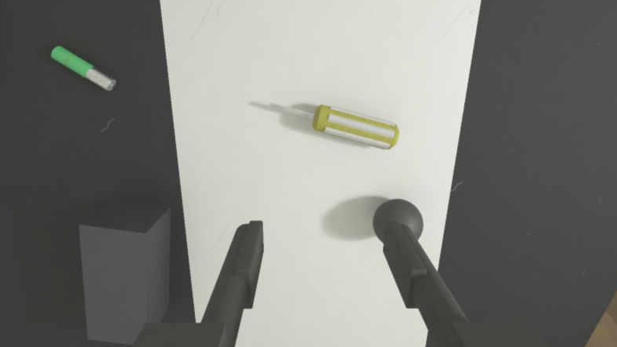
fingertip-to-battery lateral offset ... 0.170 metres to the left
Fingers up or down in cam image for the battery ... up
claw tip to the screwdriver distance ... 0.117 metres
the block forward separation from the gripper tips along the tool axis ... 0.092 metres
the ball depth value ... 0.262 metres
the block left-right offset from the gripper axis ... 0.146 metres to the left
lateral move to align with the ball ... 0.064 metres to the right
